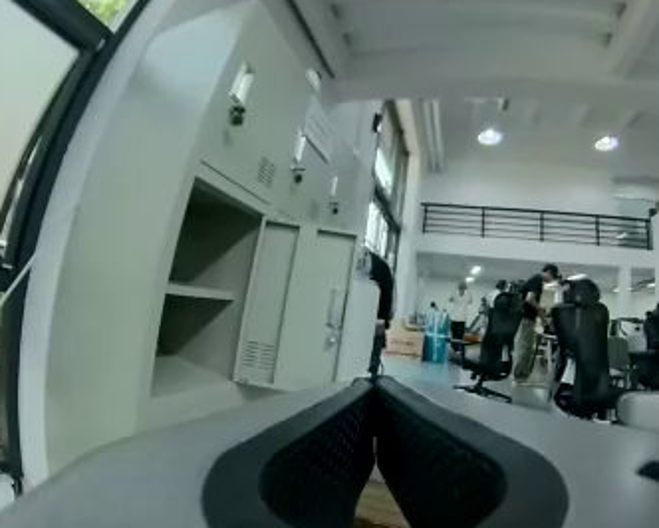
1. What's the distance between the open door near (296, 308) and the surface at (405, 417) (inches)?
Approximately 26.0 in
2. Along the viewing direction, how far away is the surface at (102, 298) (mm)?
Approximately 543 mm
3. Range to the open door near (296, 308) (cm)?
Approximately 73.6 cm
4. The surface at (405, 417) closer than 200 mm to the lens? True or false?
True
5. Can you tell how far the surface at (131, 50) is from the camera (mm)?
Approximately 767 mm
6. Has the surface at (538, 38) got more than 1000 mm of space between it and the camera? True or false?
True
